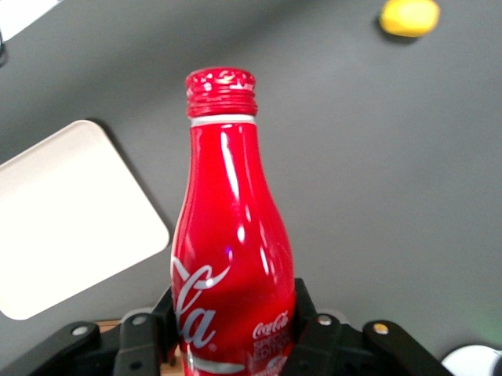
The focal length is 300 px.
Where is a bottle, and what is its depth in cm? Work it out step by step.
Location: (231, 258)
Edges: (178, 221), (282, 221)
Span in the image = 282 - 178 = 104 px
Real span ≈ 4.0 cm
Depth = focal length · real span / span in the image = 300 · 4.0 / 104 = 11.5 cm
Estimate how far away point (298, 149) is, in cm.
52.0
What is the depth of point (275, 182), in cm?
53.4
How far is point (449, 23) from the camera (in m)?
0.473
